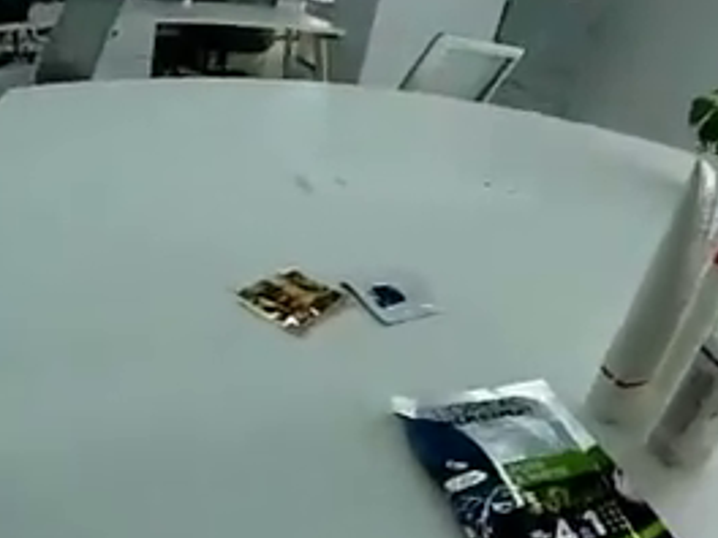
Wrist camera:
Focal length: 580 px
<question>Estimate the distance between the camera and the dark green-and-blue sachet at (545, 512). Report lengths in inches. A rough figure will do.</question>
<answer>10 inches</answer>
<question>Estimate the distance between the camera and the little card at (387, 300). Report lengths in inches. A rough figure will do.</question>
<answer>17 inches</answer>
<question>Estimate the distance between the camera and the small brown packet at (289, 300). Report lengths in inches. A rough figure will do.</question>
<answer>16 inches</answer>
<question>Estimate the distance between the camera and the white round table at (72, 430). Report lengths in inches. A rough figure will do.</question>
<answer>11 inches</answer>
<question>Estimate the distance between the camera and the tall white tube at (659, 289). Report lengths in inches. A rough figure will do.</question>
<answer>12 inches</answer>
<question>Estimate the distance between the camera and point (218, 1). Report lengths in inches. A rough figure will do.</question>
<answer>133 inches</answer>
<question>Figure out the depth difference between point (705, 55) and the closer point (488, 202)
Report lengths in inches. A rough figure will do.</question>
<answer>68 inches</answer>
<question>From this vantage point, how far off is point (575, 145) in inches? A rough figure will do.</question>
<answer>45 inches</answer>
